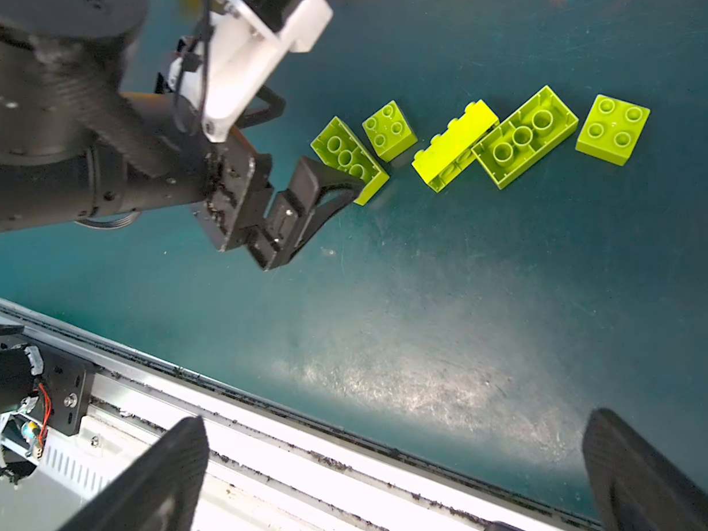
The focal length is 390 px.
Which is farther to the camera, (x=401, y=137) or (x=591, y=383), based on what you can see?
(x=401, y=137)

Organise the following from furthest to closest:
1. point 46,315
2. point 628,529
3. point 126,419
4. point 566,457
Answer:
point 46,315, point 126,419, point 566,457, point 628,529

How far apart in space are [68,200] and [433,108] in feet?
0.804

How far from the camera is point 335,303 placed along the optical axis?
326 millimetres

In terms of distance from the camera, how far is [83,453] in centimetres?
42.2

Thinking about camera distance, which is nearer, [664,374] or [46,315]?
[664,374]

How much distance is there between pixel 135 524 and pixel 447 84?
0.306 meters

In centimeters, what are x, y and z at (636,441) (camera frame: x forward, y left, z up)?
(8.0, -5.9, -3.4)

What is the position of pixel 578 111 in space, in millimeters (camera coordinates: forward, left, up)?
(256, -160, 102)

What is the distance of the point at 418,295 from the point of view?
298 millimetres

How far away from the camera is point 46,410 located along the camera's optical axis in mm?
436

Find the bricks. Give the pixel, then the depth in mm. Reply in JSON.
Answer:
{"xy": [527, 135], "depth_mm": 257}

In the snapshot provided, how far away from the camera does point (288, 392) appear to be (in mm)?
340

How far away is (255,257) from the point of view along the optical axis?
0.789 ft

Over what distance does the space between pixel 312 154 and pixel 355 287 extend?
11.8 cm

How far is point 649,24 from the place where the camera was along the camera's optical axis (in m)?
0.240

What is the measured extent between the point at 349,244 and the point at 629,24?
25.2 centimetres

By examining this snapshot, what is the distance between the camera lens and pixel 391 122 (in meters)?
0.299
